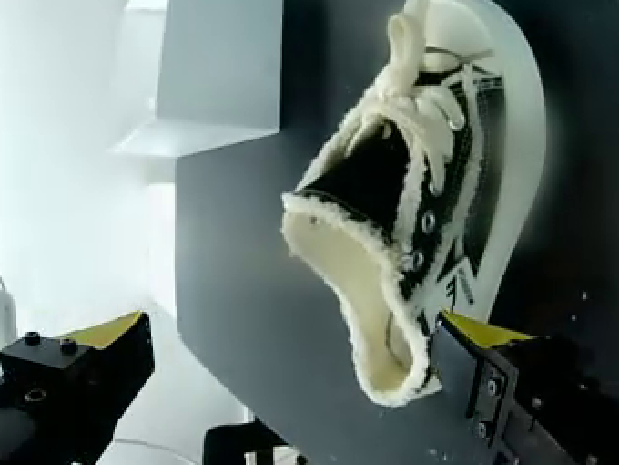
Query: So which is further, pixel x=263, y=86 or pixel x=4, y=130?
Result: Pixel x=4, y=130.
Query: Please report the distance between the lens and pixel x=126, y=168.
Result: 138.3 cm.
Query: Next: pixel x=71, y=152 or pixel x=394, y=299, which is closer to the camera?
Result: Pixel x=394, y=299.
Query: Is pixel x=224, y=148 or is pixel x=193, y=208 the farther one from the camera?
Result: Pixel x=193, y=208.
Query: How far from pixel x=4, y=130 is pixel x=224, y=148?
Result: 118.0 cm.
